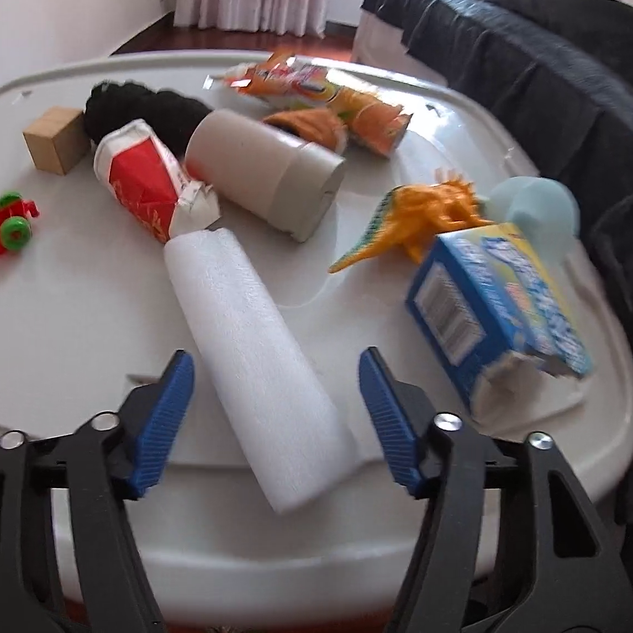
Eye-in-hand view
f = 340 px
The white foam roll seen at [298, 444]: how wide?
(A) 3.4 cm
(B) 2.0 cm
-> A
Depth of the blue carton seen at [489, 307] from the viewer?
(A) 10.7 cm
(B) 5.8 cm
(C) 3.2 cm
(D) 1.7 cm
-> A
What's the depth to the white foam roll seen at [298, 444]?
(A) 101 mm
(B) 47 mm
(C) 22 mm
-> A
